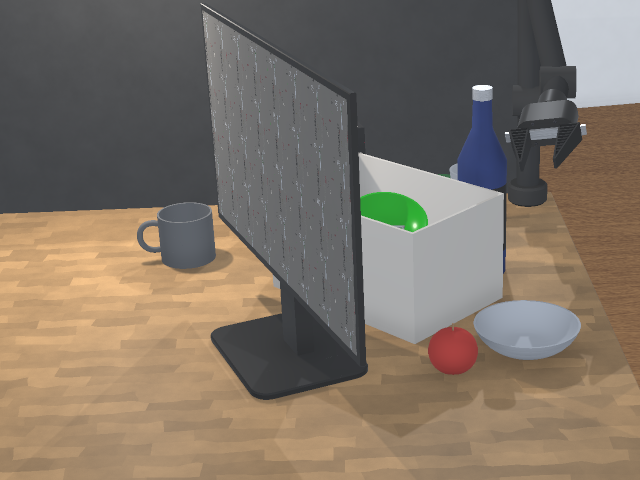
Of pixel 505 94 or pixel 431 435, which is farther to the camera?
pixel 505 94

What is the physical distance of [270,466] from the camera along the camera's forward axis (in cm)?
149.7

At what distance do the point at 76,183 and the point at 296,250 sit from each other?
1017 millimetres

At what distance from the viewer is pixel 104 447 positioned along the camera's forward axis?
155.4cm

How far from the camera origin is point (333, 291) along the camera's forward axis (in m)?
1.513

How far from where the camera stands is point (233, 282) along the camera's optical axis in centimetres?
199.0

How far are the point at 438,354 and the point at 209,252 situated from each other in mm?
546

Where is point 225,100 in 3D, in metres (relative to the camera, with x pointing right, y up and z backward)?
(-0.136, 0.201, -1.787)

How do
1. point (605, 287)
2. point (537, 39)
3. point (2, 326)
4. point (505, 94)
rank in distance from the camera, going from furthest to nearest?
point (605, 287)
point (505, 94)
point (537, 39)
point (2, 326)

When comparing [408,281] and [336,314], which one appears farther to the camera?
[408,281]

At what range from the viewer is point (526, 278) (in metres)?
1.952

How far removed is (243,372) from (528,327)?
1.364 feet

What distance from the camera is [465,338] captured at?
1.656 metres

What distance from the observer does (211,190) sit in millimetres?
2516

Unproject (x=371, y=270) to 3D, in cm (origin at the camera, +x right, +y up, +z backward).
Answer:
(7.4, -4.4, -178.7)

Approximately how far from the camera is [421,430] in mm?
1556

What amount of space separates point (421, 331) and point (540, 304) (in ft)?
0.580

